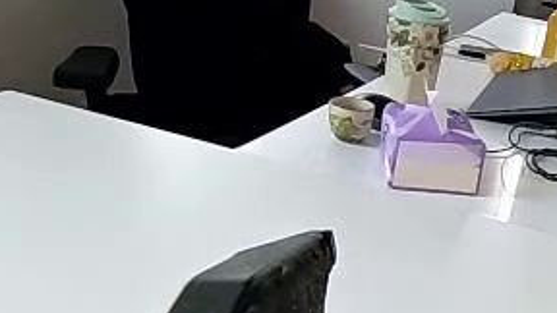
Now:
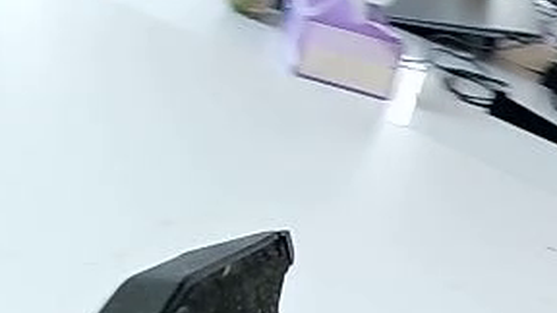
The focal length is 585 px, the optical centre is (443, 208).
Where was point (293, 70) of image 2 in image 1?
[389, 185]
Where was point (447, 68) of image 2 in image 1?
[533, 150]
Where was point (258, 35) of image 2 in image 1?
[360, 158]
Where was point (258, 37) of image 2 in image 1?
[360, 160]
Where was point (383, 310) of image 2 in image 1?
out of view
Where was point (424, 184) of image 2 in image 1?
[509, 270]
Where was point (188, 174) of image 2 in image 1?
hidden
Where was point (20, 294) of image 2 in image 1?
out of view
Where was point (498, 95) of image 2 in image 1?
out of view
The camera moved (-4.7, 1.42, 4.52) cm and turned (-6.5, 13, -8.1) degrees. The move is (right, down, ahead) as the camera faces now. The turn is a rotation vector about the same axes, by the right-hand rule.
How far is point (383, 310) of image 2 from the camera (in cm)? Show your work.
Same point in image 1: out of view, so can't triangulate
Estimated depth ≈ 31.7 cm
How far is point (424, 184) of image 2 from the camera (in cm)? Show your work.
Same point in image 1: (509, 270)
Lens distortion: small
Without the rotation = (509, 270) rotated by (6.5, -13, 8.1) degrees = (371, 203)
Parallax in x = 371 - 424 = -53 px
Pixels from centre = 371 - 443 = -72 px
Depth = (focal length * move right - pixels from centre * move ahead) / parallax = (585 * (-4.7) - (-72) * 4.52) / (-53) = (-2749.5 - (-325.44)) / (-53) = -2424.06 / (-53) = 45.7 cm
